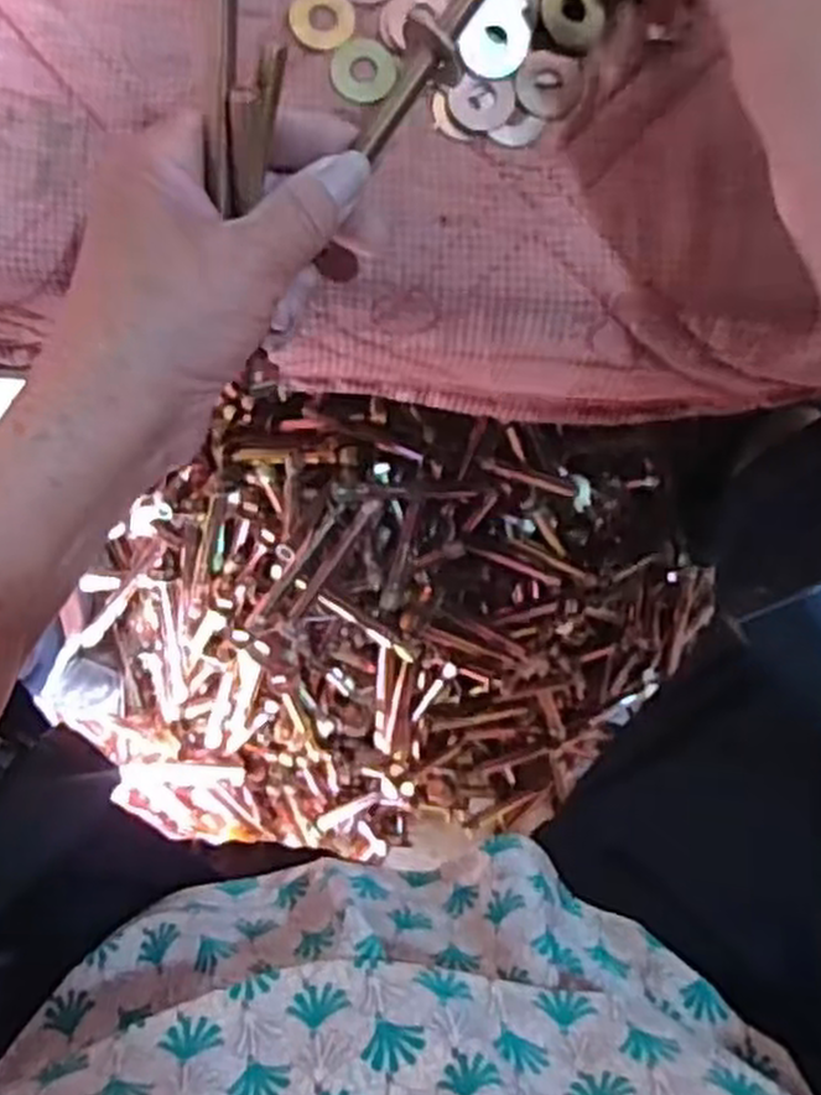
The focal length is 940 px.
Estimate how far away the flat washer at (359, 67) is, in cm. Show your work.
Edges: (363, 37), (363, 106)
Actual span ≈ 2.6 cm
Span in pixels = 106 - 37 = 69 px
Depth = focal length * actual span / span in pixels = 940 * 2.6 / 69 = 35.4 cm
